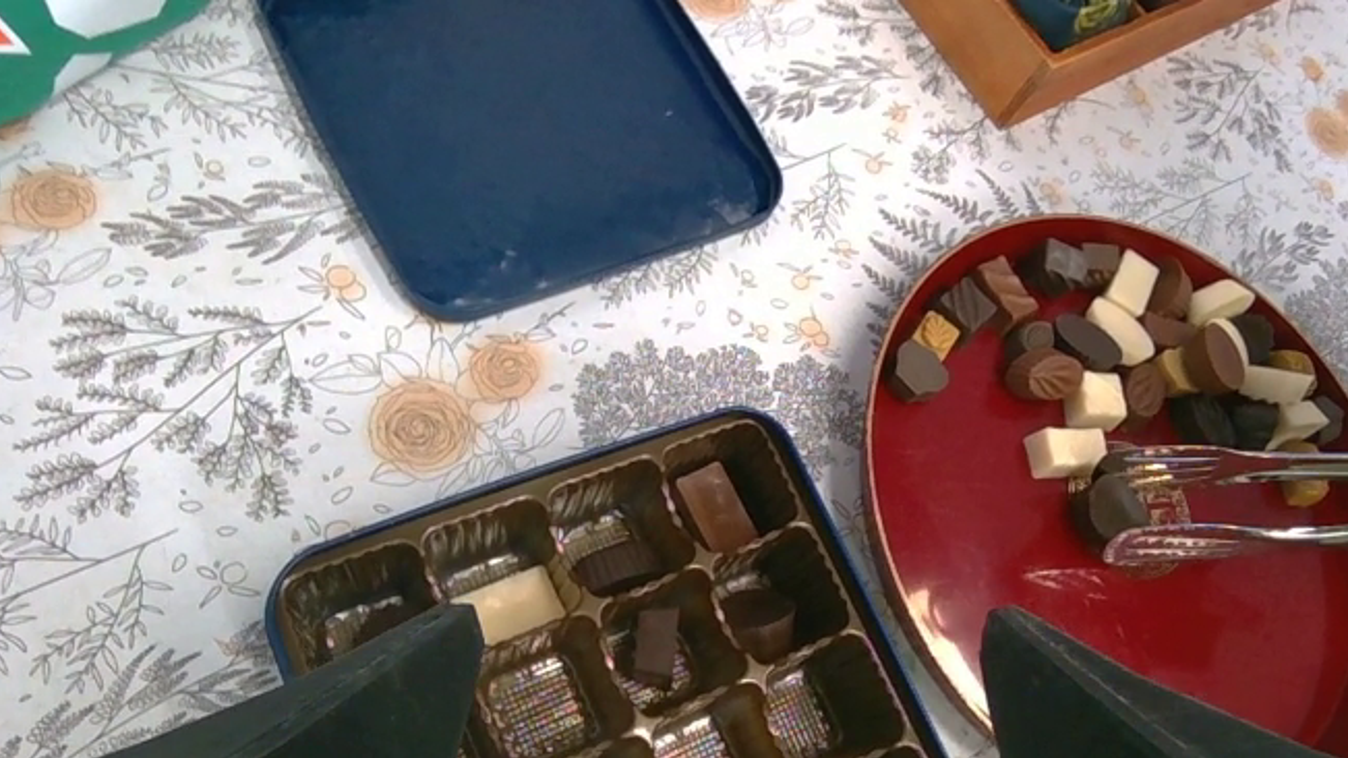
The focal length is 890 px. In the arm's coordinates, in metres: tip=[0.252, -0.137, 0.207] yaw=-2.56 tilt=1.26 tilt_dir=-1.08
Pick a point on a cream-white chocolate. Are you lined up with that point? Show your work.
Cream-white chocolate: at (1065, 450)
Going straight down, the gripper lands at: (584, 745)
Gap right in the picture: about 0.210 m
Gap up in the picture: about 0.139 m
Picture right, in the arm's axes = (cos(yaw), sin(yaw)) = (cos(-2.56), sin(-2.56)) = (-0.836, -0.549)
Picture up, in the arm's axes = (-sin(yaw), cos(yaw)) = (0.549, -0.836)
Move = gap right * picture right + gap up * picture up = 0.210 * (-0.836, -0.549) + 0.139 * (0.549, -0.836) = (-0.099, -0.231) m
Target = tip + move = (0.252, -0.137) + (-0.099, -0.231) = (0.153, -0.368) m
Distance to move = sqrt((-0.099)^2 + (-0.231)^2) = 0.251 m
Lined up (within 0.02 m)? 0.251 >= 0.02, so no
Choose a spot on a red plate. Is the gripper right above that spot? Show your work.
Red plate: at (1272, 632)
Going straight down, the gripper lands at: (584, 745)
Gap right in the picture: about 0.331 m
Gap up in the picture: about 0.067 m
Picture right, in the arm's axes = (cos(yaw), sin(yaw)) = (cos(-2.56), sin(-2.56)) = (-0.836, -0.549)
Picture up, in the arm's axes = (-sin(yaw), cos(yaw)) = (0.549, -0.836)
Move = gap right * picture right + gap up * picture up = 0.331 * (-0.836, -0.549) + 0.067 * (0.549, -0.836) = (-0.240, -0.238) m
Target = tip + move = (0.252, -0.137) + (-0.240, -0.238) = (0.012, -0.375) m
Distance to move = sqrt((-0.240)^2 + (-0.238)^2) = 0.338 m
Lined up (within 0.02 m)? 0.338 >= 0.02, so no
